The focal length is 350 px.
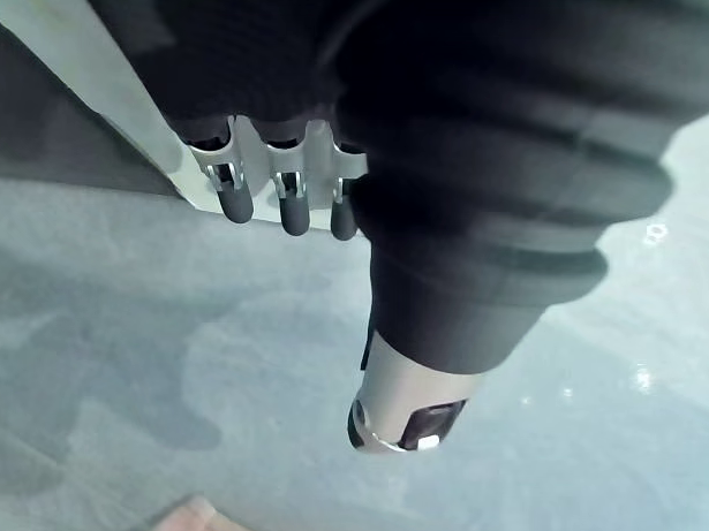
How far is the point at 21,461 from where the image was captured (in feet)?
0.429

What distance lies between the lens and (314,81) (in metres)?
0.063

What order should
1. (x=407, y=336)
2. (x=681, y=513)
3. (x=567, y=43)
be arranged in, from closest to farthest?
1. (x=567, y=43)
2. (x=407, y=336)
3. (x=681, y=513)

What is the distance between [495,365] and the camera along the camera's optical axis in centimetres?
6.8

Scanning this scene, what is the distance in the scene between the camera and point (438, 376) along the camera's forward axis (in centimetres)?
6.8

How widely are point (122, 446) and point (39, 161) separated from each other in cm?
12.4

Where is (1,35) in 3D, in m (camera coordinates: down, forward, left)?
(-0.075, 0.115, 0.115)

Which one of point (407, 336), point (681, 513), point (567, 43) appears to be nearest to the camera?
point (567, 43)

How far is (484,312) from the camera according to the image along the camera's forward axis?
61 mm

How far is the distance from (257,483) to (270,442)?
0.58 inches

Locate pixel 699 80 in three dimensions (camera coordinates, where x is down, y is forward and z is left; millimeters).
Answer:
(-24, 44, -45)

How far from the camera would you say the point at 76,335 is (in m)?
0.142

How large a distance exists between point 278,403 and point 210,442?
2.9 centimetres

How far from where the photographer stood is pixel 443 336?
6.4 cm

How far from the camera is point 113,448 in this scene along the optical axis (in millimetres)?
132

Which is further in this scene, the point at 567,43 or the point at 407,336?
the point at 407,336

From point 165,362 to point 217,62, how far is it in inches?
4.64

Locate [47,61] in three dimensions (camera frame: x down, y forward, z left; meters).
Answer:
(-0.058, 0.102, 0.088)

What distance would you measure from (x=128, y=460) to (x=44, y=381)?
0.151ft

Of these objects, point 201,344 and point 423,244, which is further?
point 201,344

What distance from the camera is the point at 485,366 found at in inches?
2.66

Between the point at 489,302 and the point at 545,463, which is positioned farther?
the point at 545,463
